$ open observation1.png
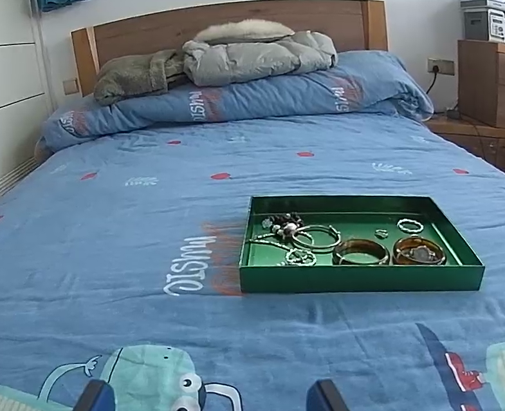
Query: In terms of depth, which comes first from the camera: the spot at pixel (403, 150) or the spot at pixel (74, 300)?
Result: the spot at pixel (74, 300)
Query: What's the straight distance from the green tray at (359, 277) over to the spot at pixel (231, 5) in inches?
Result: 67.7 inches
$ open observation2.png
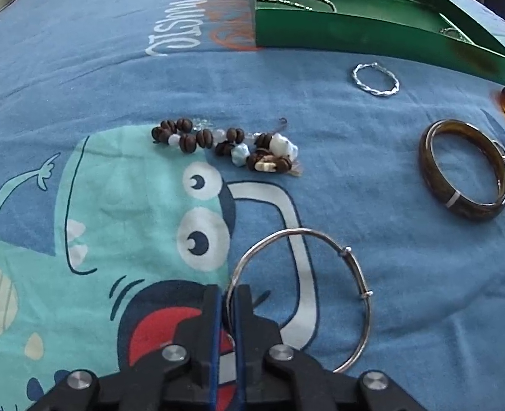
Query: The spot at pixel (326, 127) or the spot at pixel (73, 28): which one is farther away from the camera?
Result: the spot at pixel (73, 28)
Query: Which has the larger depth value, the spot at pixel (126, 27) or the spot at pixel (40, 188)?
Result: the spot at pixel (126, 27)
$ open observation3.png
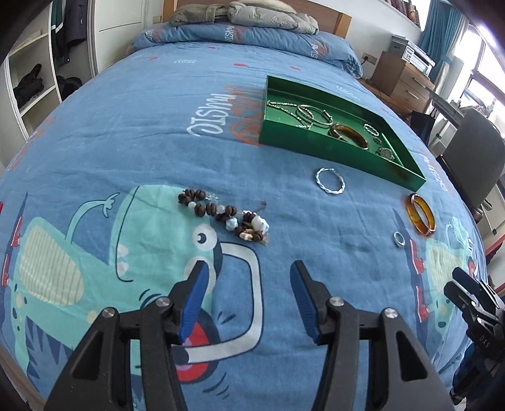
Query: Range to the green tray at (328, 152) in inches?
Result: 9.0 inches
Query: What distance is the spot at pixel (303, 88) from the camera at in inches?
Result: 13.4 inches
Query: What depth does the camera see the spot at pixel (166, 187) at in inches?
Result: 7.1 inches
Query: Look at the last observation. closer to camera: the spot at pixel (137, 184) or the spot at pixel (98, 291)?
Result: the spot at pixel (98, 291)
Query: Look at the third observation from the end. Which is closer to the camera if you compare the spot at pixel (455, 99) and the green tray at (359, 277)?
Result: the green tray at (359, 277)
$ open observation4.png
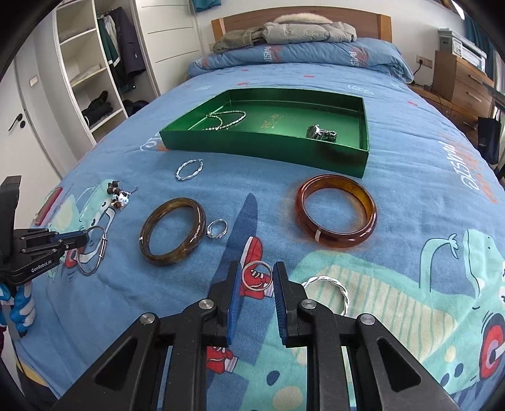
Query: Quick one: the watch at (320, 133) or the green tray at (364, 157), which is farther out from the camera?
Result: the watch
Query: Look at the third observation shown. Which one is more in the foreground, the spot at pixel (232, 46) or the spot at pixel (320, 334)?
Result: the spot at pixel (320, 334)
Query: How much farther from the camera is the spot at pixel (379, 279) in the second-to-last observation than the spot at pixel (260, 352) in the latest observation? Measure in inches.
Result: 2.1 inches
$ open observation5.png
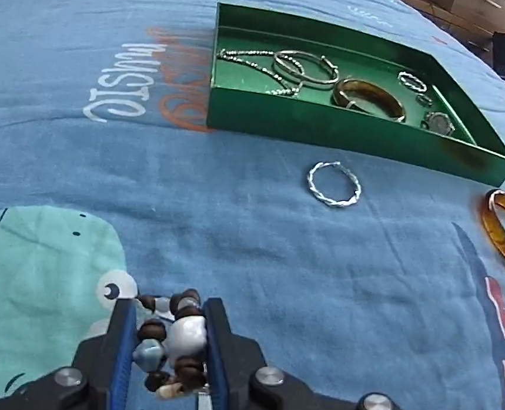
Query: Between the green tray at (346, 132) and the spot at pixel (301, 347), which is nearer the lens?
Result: the spot at pixel (301, 347)
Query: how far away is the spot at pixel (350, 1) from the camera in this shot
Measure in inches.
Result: 27.3 inches
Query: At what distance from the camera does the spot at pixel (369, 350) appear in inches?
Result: 6.9 inches
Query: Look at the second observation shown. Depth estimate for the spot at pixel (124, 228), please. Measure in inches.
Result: 5.9 inches
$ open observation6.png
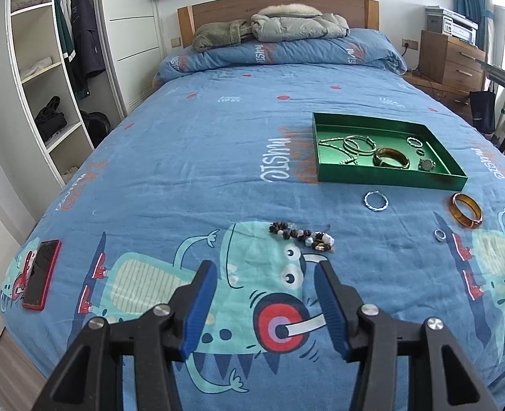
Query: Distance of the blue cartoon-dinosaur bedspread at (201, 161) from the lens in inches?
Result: 18.0 inches
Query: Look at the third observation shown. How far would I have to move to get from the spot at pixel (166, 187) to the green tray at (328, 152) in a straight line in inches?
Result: 7.8 inches
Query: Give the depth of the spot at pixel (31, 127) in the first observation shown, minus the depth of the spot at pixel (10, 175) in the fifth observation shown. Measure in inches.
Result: 60.3 inches
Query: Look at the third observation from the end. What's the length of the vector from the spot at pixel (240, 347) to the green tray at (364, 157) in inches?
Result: 7.8 inches
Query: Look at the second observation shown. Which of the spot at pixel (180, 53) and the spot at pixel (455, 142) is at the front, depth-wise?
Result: the spot at pixel (455, 142)
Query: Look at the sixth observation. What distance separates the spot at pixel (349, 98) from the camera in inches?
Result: 26.1 inches
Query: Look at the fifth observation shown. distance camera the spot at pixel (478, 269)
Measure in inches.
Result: 8.9 inches
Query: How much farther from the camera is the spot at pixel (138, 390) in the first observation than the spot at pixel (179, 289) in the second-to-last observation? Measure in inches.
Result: 5.8 inches
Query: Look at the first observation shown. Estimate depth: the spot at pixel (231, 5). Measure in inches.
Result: 69.5 inches
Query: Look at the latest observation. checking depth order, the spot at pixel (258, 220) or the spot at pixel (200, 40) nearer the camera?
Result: the spot at pixel (258, 220)
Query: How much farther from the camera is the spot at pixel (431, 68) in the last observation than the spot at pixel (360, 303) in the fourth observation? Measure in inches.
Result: 44.0 inches
